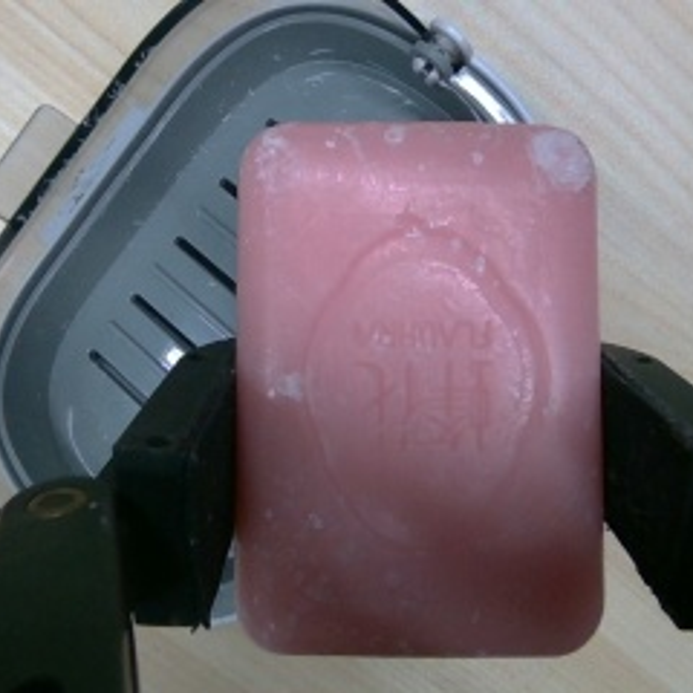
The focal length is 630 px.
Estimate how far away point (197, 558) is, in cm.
7.3
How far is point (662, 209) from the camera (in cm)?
17.3
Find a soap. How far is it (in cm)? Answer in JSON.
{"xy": [420, 512], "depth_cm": 8.5}
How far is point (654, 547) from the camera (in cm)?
7.7
